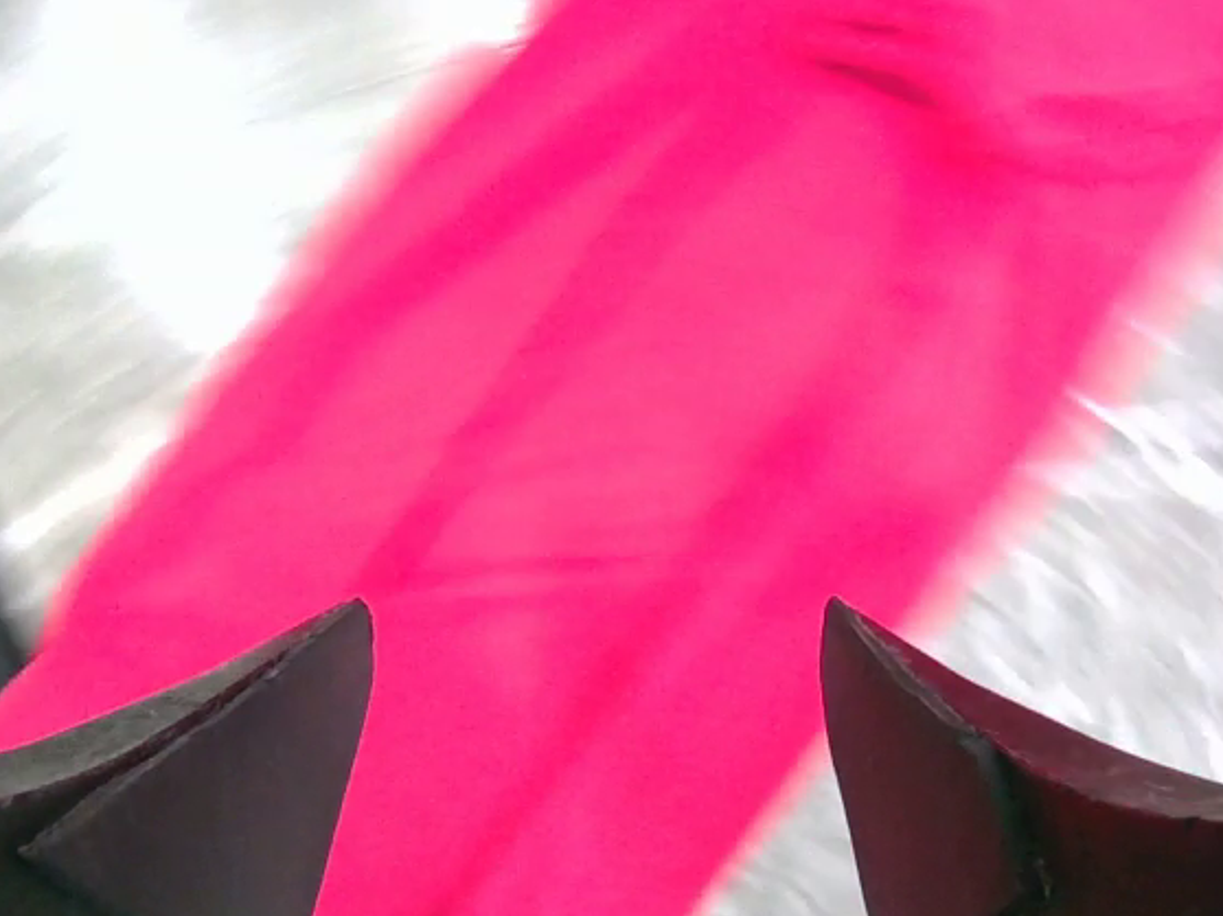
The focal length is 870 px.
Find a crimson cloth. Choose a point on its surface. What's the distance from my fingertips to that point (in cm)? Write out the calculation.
Where the fingertips would meet: at (591, 624), depth ~ 14.9 cm
Crimson cloth: at (695, 340), depth ~ 29.8 cm
Forward = object depth - fingertip depth = 29.8 - 14.9 = 14.9 cm
Right of the fingertips ~ 3.1 cm
Down from the fingertips ~ -7.9 cm
Straight-line distance = sqrt(forward**2 + right**2 + down**2) = sqrt(14.9**2 + 3.1**2 + (-7.9)**2) = 17.1 cm
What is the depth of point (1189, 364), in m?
0.333
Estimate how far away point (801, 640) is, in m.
0.322
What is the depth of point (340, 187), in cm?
27.4
